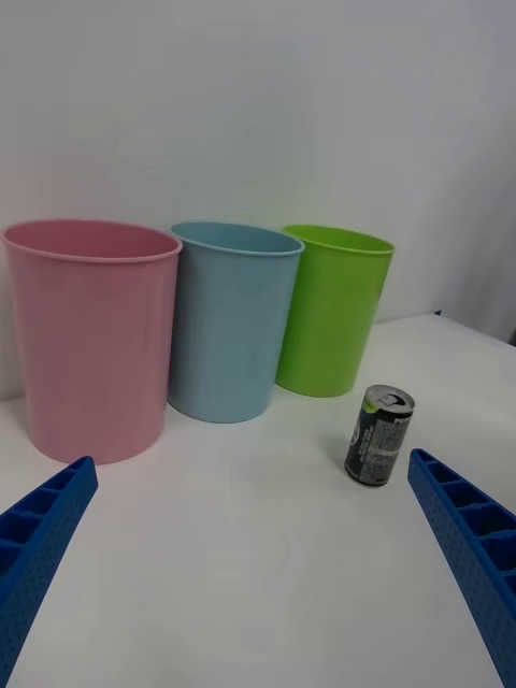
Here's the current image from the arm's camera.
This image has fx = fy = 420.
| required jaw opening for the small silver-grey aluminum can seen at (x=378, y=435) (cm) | 4.8 |
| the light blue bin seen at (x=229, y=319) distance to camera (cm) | 46.6 |
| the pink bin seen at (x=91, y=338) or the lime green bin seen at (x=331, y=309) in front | pink bin |
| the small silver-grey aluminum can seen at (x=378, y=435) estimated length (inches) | 4.4 |
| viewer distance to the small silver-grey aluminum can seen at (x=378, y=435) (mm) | 429 |
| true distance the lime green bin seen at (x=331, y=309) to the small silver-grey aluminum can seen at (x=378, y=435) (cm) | 19.7 |
